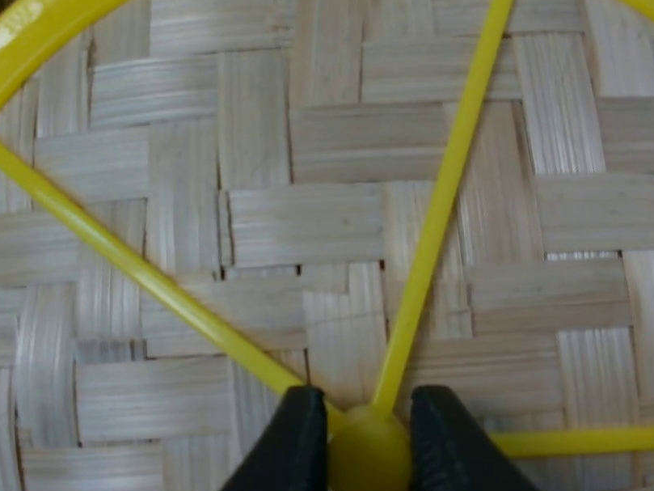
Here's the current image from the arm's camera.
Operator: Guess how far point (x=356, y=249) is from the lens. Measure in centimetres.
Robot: 12.8 centimetres
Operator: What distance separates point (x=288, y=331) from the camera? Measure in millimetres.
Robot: 126 millimetres
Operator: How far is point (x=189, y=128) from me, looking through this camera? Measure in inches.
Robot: 5.3 inches
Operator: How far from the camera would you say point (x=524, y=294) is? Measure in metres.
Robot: 0.126 metres
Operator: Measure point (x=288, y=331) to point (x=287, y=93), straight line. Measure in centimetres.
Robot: 4.3 centimetres
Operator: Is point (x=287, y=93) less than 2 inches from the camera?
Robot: No
